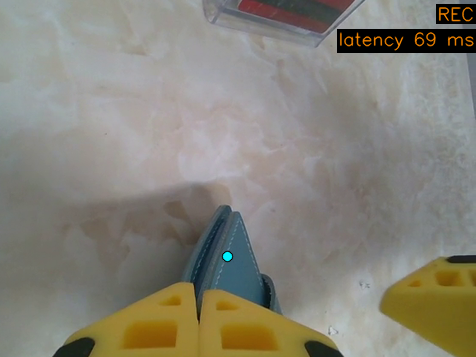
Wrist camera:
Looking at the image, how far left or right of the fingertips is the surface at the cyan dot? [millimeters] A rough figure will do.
About 10 mm to the right, I think.

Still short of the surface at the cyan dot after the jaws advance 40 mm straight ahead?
No.

